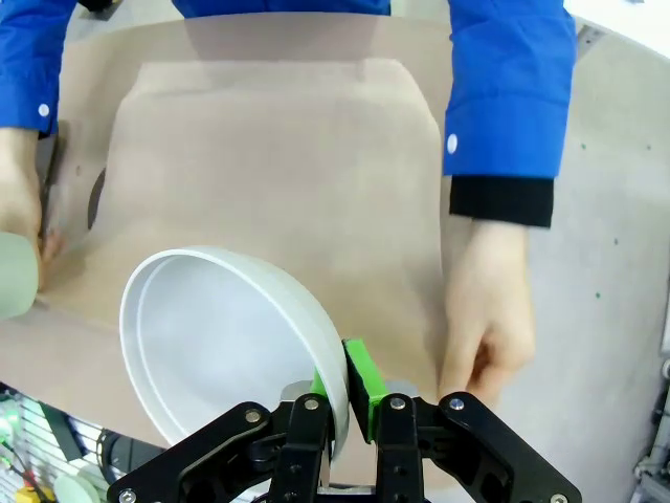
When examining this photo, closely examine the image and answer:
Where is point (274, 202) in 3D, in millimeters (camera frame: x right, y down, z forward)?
(-73, -63, 420)

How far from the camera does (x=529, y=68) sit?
0.206 m

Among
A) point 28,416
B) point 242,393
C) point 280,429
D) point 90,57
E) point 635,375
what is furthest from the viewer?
point 635,375

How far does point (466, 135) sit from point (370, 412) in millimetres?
189

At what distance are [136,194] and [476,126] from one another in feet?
1.289

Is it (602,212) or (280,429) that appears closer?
(280,429)

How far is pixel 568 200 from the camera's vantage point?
3.923 ft

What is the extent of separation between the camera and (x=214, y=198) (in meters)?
0.424

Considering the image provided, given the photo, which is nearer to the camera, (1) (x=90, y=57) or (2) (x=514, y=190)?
(2) (x=514, y=190)

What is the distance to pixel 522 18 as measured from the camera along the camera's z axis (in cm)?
20.2

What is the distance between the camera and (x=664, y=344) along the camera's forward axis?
1156 millimetres

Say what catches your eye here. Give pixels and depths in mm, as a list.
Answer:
- mat [273, 177]: 421 mm

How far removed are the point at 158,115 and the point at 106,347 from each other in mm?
309

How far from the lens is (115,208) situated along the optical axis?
0.418 metres

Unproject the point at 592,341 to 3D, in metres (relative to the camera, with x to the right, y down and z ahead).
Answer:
(0.935, 0.303, 1.175)

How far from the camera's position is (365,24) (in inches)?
16.94

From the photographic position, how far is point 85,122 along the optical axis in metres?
0.447

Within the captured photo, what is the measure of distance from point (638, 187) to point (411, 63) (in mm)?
1346
